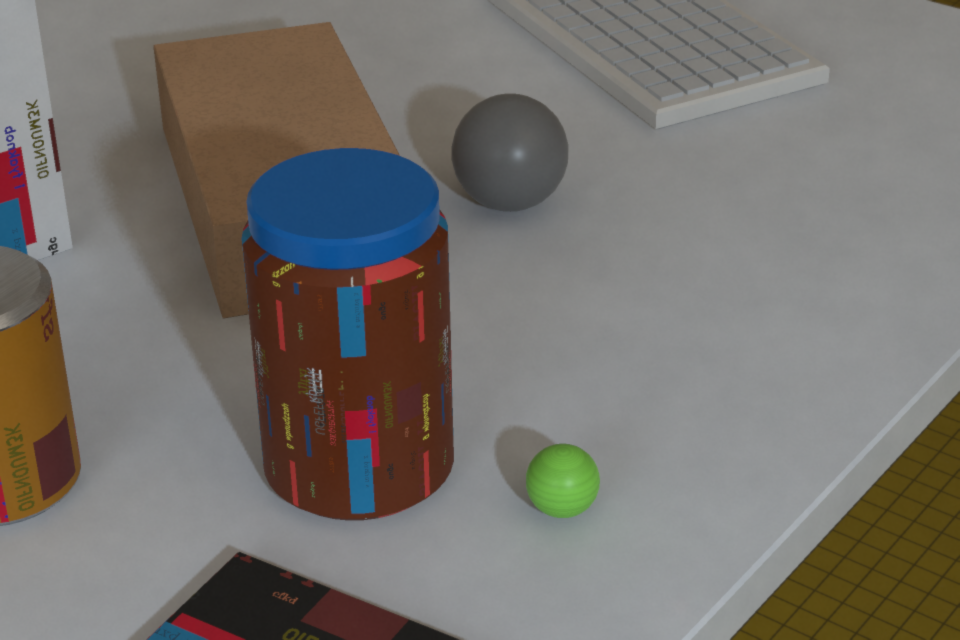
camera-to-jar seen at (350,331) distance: 80.8 centimeters
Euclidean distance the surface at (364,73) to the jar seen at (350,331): 47.5 centimeters
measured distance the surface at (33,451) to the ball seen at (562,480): 23.6 centimeters
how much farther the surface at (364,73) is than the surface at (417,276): 44.3 centimeters
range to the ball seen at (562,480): 85.1 centimeters
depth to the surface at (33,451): 85.6 centimeters
